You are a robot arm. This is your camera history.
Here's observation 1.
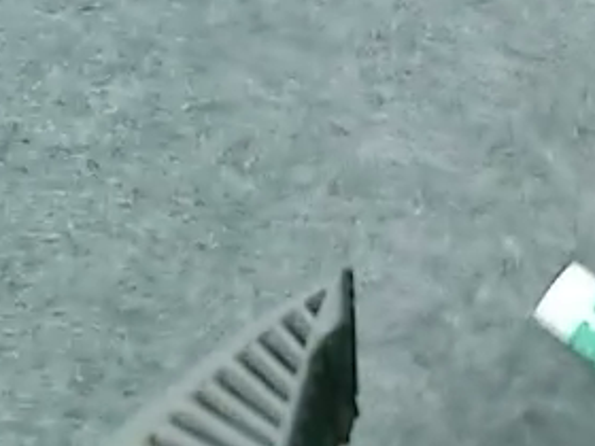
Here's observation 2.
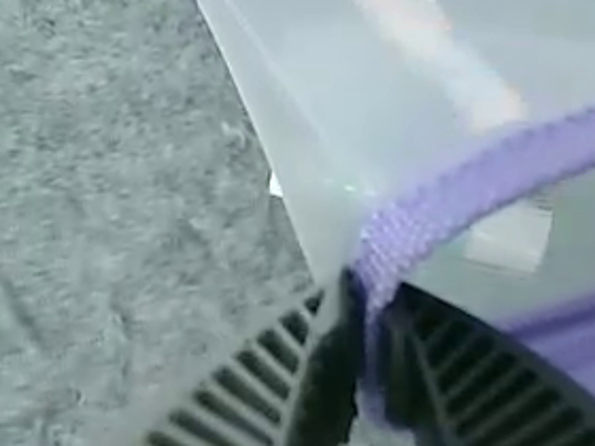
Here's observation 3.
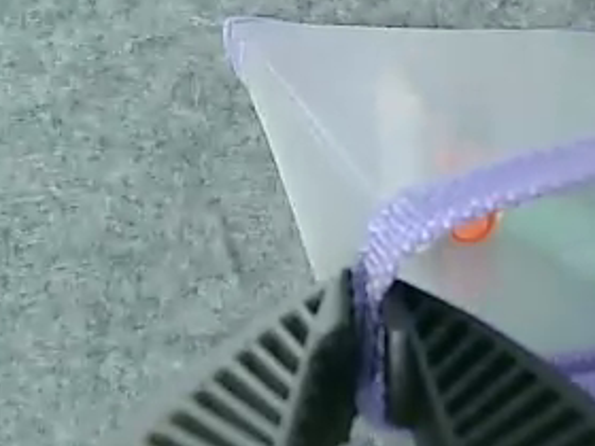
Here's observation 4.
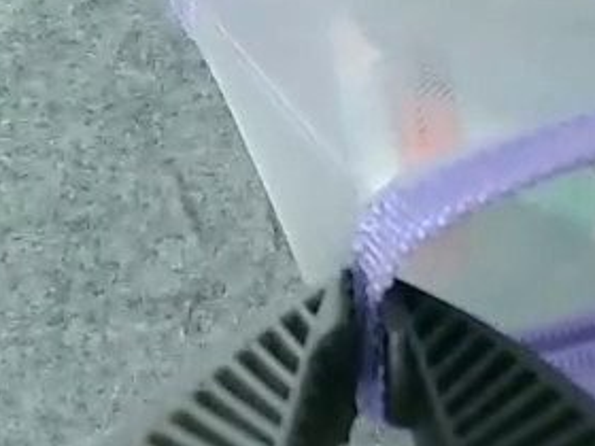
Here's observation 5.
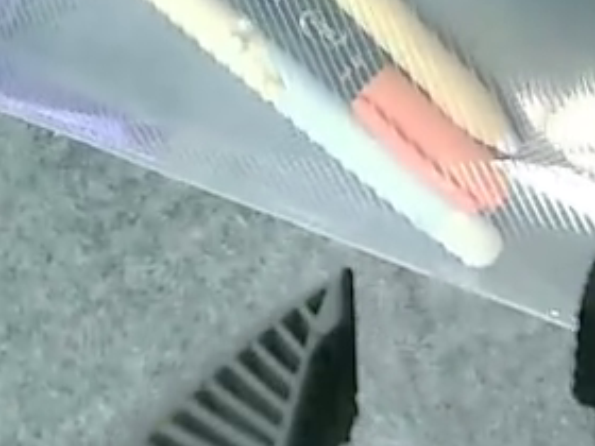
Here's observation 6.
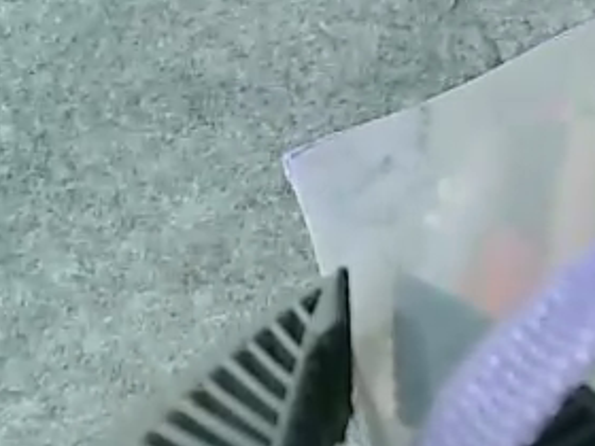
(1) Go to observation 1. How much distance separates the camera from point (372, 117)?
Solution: 32.0 centimeters
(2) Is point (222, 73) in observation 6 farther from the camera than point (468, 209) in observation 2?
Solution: Yes
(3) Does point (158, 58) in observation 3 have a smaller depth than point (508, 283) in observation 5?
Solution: No
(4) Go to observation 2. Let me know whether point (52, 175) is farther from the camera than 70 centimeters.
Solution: No
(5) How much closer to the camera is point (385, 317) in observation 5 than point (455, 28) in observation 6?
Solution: 5.7 centimeters
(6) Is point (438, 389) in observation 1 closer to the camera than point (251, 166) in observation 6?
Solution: Yes
